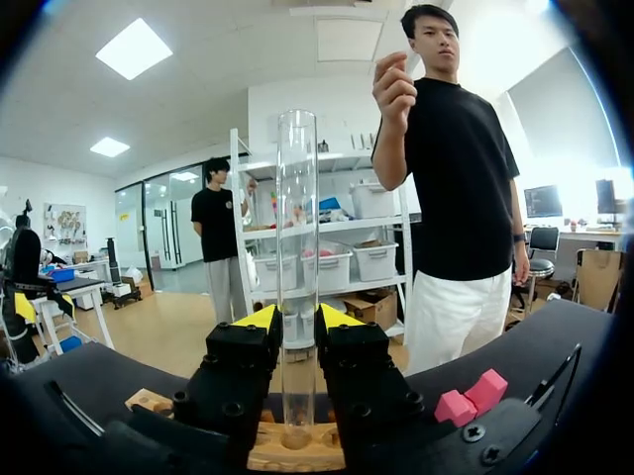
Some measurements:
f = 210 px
Looking at the surface at (175, 170) and the test tube at (295, 257), what sits nearer the lens is the test tube at (295, 257).
The surface at (244, 247) appears at a camera distance of 5 feet.
Of the surface at (156, 86) and the surface at (218, 136), the one farther from the camera is the surface at (218, 136).
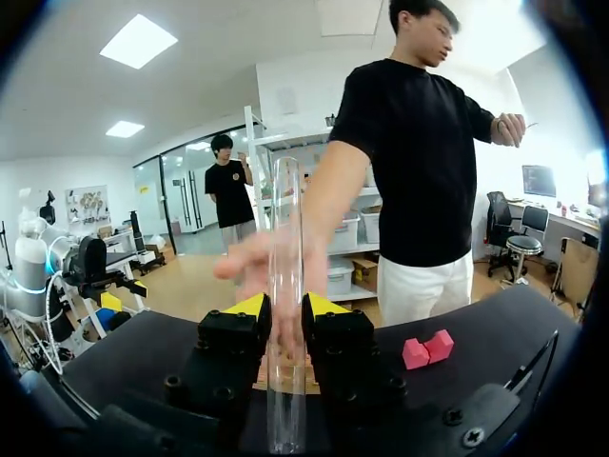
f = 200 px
Looking at the surface at (435, 307) and the surface at (139, 157), what sits nearer the lens is the surface at (435, 307).
The surface at (435, 79) appears at a camera distance of 1 foot.
Of the surface at (313, 51) and the surface at (389, 306), the one farther from the camera is the surface at (313, 51).
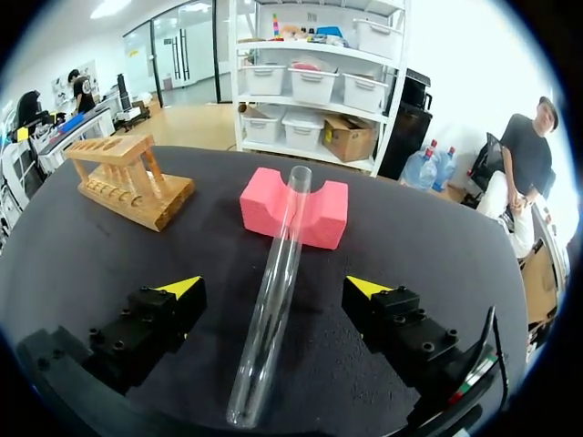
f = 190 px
Looking at the surface at (206, 78) and the test tube at (270, 295), what sits nearer the lens is the test tube at (270, 295).
The surface at (366, 119) appears at a camera distance of 4 feet.
Of the surface at (203, 221) and the foam block at (324, 218), the one farther from the camera is the surface at (203, 221).
